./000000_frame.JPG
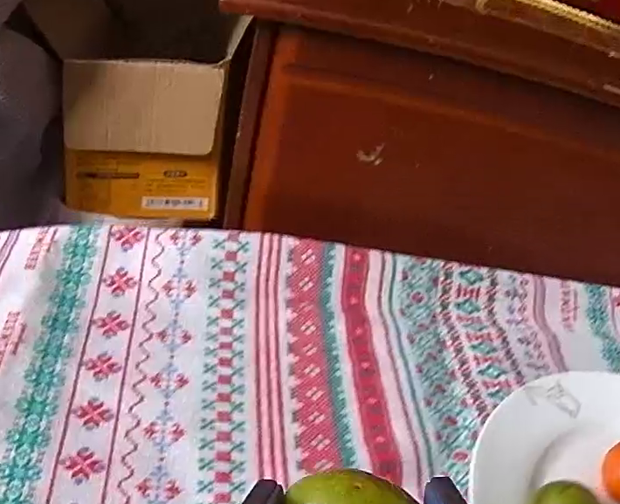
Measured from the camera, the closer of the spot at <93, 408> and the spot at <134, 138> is the spot at <93, 408>.
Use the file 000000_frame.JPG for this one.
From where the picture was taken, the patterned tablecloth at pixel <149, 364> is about 0.30 m away.
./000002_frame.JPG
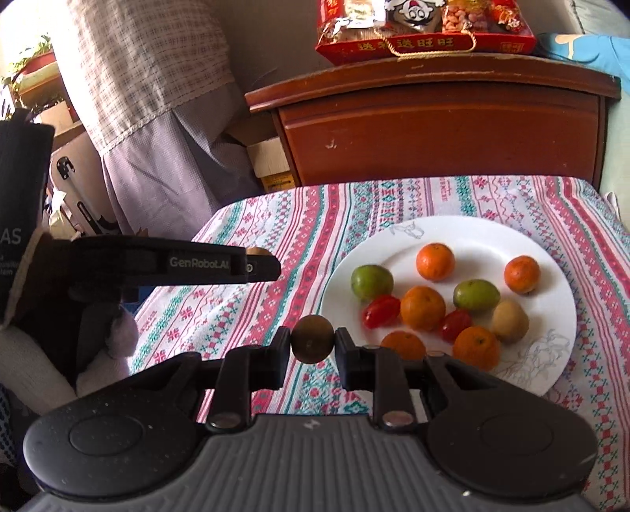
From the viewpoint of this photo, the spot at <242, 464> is 0.04 m away.
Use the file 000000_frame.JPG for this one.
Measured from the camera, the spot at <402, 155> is 0.37 m away.
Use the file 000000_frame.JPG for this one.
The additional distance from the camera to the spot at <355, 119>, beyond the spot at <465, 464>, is 0.08 m.
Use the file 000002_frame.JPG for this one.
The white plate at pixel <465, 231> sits 0.25 m from the camera.
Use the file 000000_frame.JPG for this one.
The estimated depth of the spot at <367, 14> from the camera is 0.31 m.
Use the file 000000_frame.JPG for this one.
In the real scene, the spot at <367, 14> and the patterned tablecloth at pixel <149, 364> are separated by 0.20 m, point to point.
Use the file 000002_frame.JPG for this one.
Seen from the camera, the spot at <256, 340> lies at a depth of 0.24 m.
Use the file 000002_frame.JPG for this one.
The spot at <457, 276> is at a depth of 0.23 m.
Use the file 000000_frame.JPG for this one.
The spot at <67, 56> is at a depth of 0.49 m.
